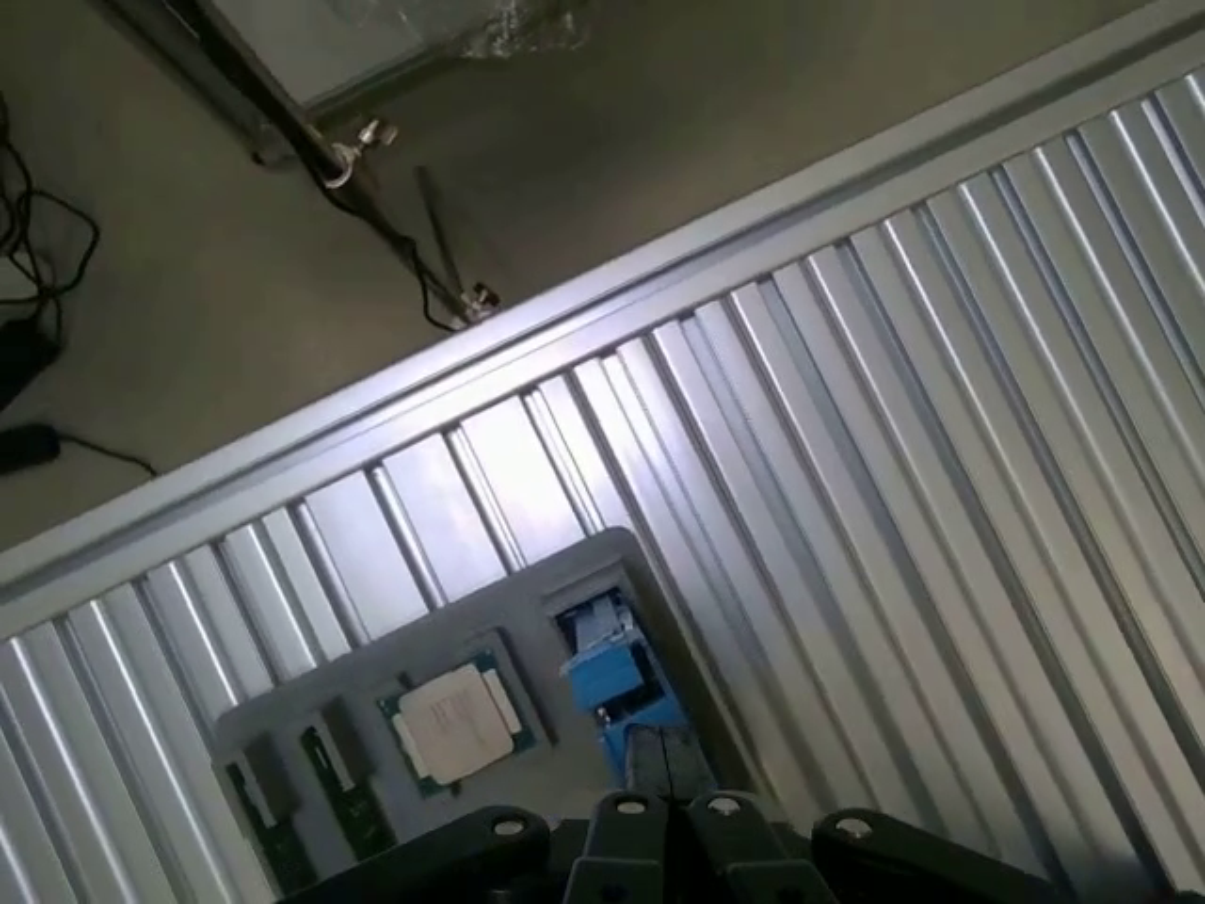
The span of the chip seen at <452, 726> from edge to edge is 0.049 m.
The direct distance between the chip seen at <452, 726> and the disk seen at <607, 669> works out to 0.162 m.
